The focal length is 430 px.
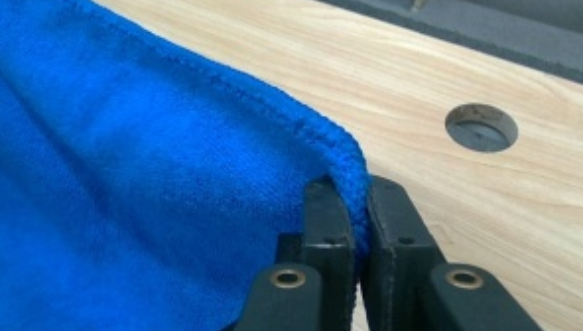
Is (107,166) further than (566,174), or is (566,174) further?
(566,174)

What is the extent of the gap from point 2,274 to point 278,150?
187 mm

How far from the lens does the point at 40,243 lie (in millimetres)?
232

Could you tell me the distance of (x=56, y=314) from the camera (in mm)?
215

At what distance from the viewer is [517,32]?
52.80 inches

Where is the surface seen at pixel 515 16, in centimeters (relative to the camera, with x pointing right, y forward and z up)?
(74.4, 140.0, 49.4)

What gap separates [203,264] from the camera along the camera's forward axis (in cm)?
17.7

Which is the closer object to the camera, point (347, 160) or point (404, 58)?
point (347, 160)

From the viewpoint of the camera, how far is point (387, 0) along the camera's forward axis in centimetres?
152.9

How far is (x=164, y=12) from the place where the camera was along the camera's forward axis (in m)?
0.436

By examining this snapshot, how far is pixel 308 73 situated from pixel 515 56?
3.784 ft

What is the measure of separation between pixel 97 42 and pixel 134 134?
4.8 cm

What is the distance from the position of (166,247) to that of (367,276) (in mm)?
122

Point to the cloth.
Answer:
(93, 223)

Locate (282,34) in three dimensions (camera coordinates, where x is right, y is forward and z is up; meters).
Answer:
(-0.007, 0.395, 0.119)

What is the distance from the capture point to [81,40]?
0.636 ft

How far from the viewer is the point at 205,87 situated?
16.2cm
